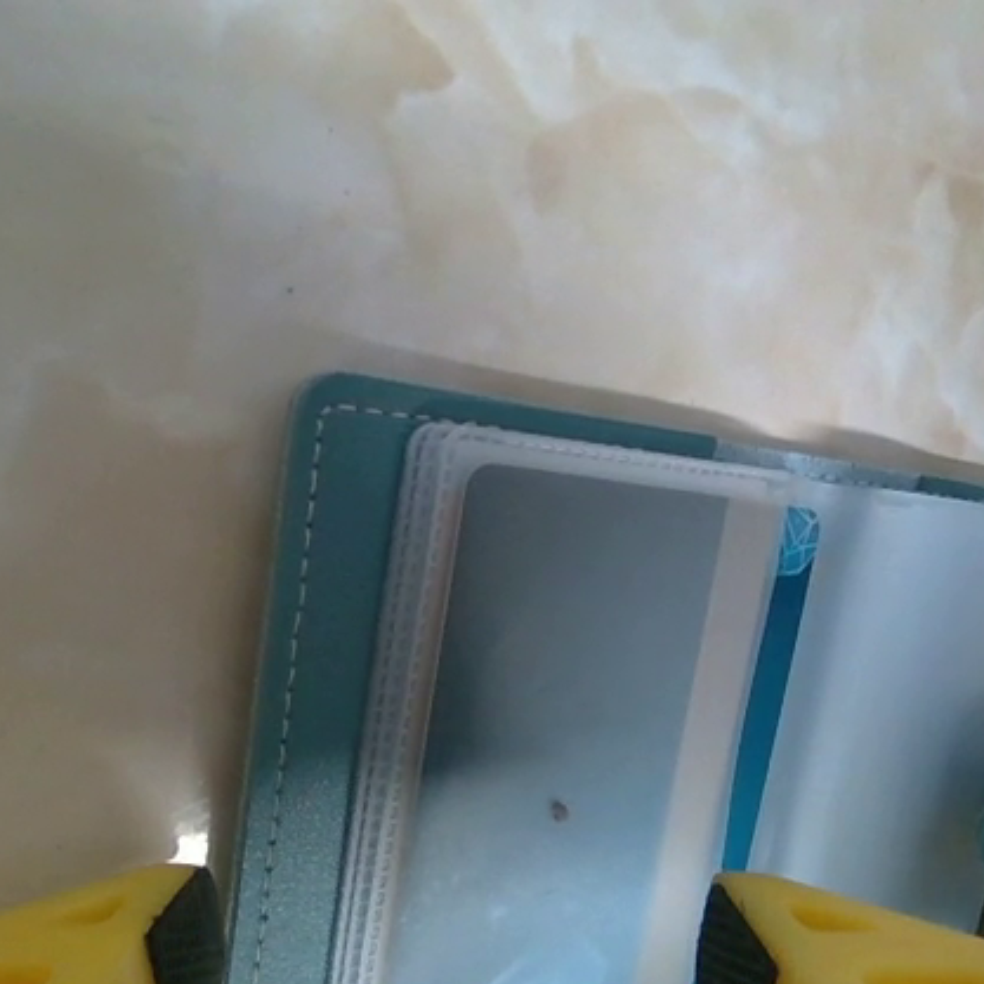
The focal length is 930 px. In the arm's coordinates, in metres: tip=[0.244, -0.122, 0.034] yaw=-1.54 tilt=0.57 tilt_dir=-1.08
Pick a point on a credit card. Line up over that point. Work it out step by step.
Credit card: pixel (586, 756)
Spot straight below the gripper: (402, 857)
Error right in the image ≈ 0.024 m
Error up in the image ≈ 0.008 m
Image right, in the arm's axes = (cos(yaw), sin(yaw)) = (cos(-1.54), sin(-1.54)) = (0.031, -1.000)
Image up, in the arm's axes = (-sin(yaw), cos(yaw)) = (1.000, 0.031)
Move = error right × image right + error up × image up = 0.024 × (0.031, -1.000) + 0.008 × (1.000, 0.031) = (0.009, -0.024) m
Target = tip + move = (0.244, -0.122) + (0.009, -0.024) = (0.253, -0.146) m
Distance to move = √(0.009² + (-0.024)²) = 0.026 m
Lined up before the move (within 0.02 m)? 0.026 ≥ 0.02, so no
